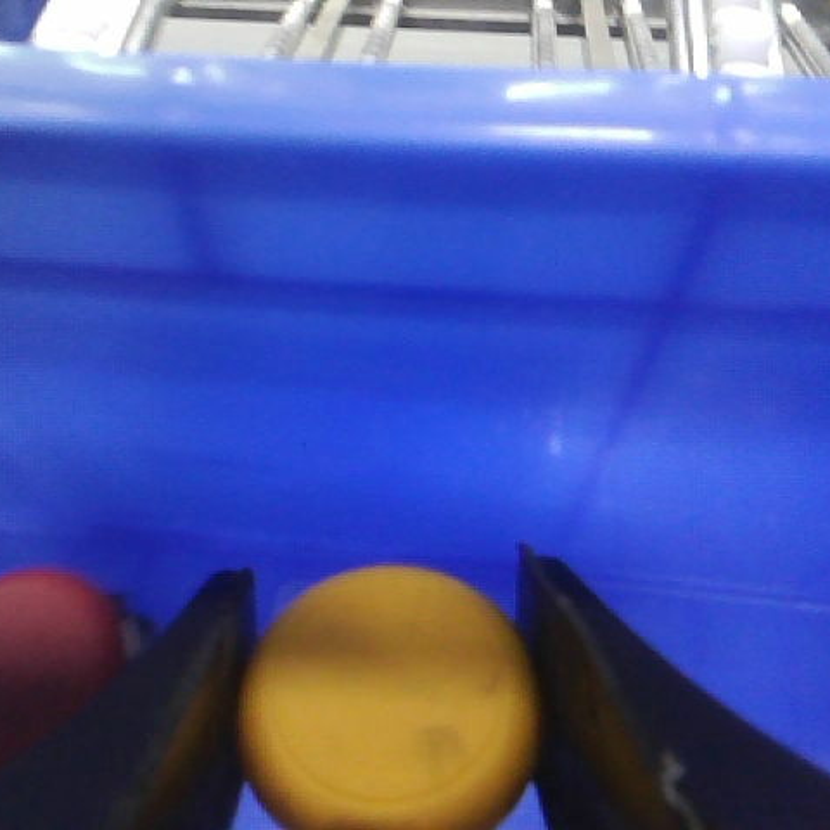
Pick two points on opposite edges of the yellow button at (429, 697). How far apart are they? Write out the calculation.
Actual span ≈ 3.3 cm
Edge pixels: (242, 697), (536, 697)
Span in the image = 536 − 242 = 294 px
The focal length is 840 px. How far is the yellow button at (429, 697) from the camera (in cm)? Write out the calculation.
Distance from the camera = focal length × actual span / span in the image = 840 × 3.3 / 294 = 9.4 cm
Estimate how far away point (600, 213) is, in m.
0.12
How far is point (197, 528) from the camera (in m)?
0.23
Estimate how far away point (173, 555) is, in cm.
23.6
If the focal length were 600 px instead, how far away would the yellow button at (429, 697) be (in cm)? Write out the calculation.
Distance from the camera = focal length × actual span / span in the image = 600 × 3.3 / 294 = 6.7 cm
